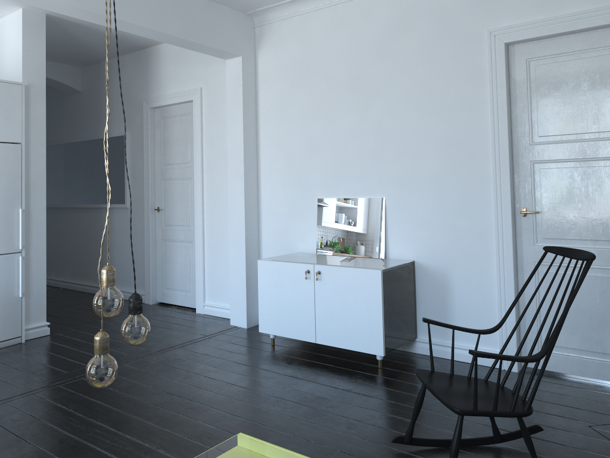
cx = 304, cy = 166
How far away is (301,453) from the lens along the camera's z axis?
2.64 m

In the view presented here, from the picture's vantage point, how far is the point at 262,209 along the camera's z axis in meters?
5.23

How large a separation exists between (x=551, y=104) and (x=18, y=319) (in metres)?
4.80

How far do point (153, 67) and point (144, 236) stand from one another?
6.72ft

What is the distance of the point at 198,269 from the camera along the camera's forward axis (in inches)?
226

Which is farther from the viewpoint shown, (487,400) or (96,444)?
(96,444)

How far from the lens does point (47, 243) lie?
25.6ft

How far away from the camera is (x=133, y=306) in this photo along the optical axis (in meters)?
1.36

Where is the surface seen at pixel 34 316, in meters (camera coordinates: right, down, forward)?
(-2.53, 1.40, 4.91)

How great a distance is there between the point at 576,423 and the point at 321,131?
9.57 feet

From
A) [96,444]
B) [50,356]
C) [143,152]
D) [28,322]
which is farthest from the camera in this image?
[143,152]

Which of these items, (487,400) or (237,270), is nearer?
(487,400)

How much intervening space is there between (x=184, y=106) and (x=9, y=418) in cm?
368

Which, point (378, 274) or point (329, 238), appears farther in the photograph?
point (329, 238)

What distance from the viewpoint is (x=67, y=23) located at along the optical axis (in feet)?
17.9

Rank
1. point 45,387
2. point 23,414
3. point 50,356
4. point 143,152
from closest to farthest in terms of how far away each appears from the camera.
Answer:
1. point 23,414
2. point 45,387
3. point 50,356
4. point 143,152

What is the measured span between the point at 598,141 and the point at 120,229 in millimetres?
5450

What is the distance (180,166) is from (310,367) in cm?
303

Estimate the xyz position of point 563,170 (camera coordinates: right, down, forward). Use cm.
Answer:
(179, 3, 362)

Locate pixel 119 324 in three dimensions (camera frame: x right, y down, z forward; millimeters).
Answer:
(-1882, 1604, 5320)

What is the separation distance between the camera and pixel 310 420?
3.01m

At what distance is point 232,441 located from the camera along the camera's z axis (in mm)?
6941

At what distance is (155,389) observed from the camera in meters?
3.55
